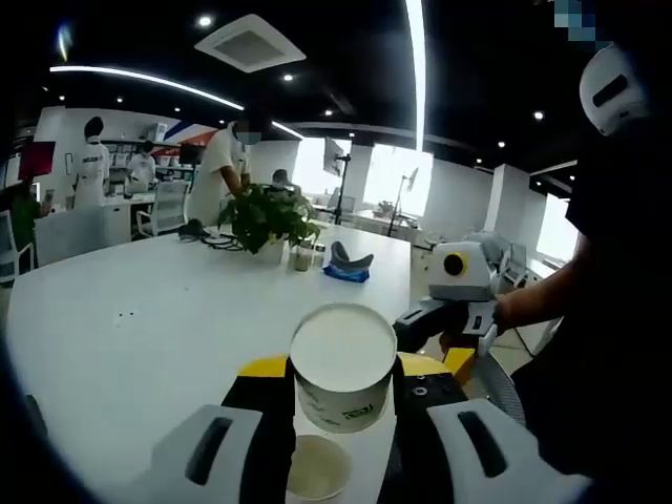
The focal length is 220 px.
The surface at (159, 177) lies at roughly 355.9 cm from the camera.
The surface at (516, 171) lies at roughly 356.2 cm from the camera.
The surface at (327, 398) lies at roughly 8.3 cm from the camera.
The surface at (303, 248) lies at roughly 86.0 cm from the camera.
The surface at (477, 237) lies at roughly 22.3 cm from the camera.
The surface at (488, 271) lies at roughly 19.2 cm from the camera.
The camera sees the surface at (327, 317) at a depth of 10.8 cm.
The vector from the surface at (303, 248) to the surface at (327, 398) has a length of 79.3 cm.
